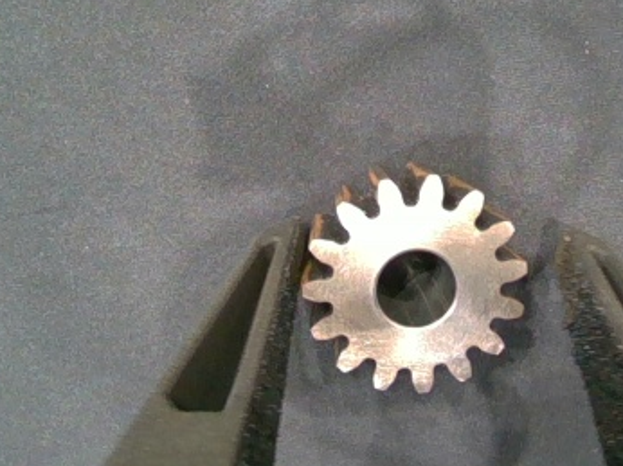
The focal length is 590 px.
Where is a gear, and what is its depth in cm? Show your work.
Position in the image: (449, 267)
Opposite edges: (311, 231), (490, 320)
Span in the image = √((490 - 311)² + (320 - 231)²) = 200 px
Real span ≈ 3.9 cm
Distance = focal length · real span / span in the image = 590 · 3.9 / 200 = 11.5 cm
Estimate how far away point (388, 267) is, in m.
0.122
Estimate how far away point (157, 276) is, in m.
0.127
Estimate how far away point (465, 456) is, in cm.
14.8
